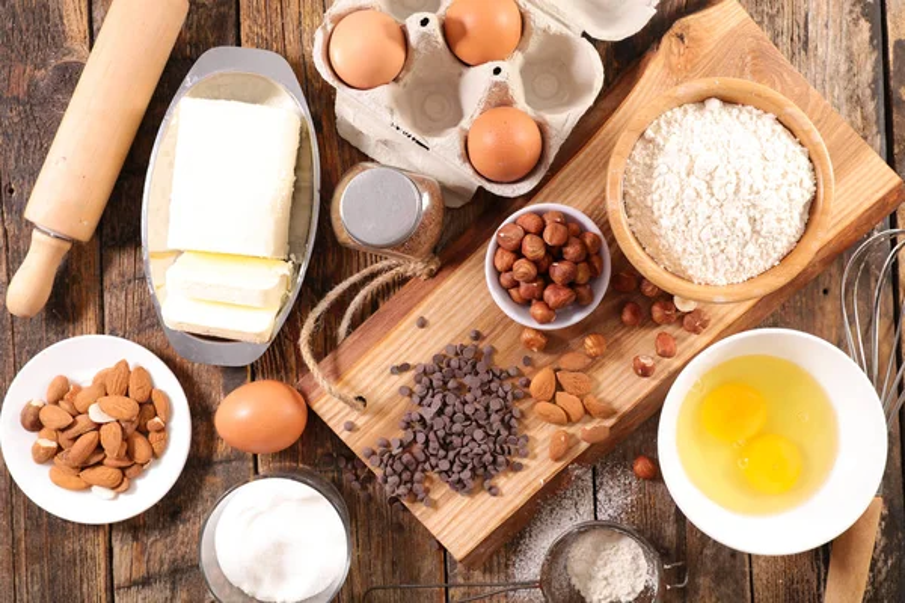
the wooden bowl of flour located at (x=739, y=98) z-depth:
740 mm
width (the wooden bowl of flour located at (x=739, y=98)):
128 mm
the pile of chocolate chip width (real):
101 mm
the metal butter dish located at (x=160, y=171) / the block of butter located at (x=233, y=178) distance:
56 mm
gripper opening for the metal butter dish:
108 mm
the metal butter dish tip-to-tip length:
201 mm
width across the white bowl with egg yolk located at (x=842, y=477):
134 mm
